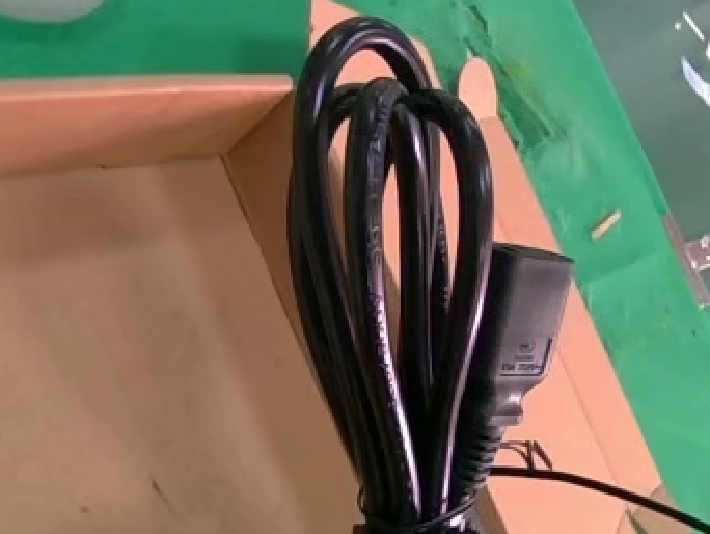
The picture puts the bare box floor located at [17, 375] at a depth of 0.246 m.
The picture puts pixel [225, 285] at a depth of 0.312 m.
The picture puts pixel [11, 223] at a depth of 0.263 m.
The picture puts pixel [175, 271] at a depth of 0.299 m.
The picture puts pixel [216, 449] at a depth of 0.283 m.
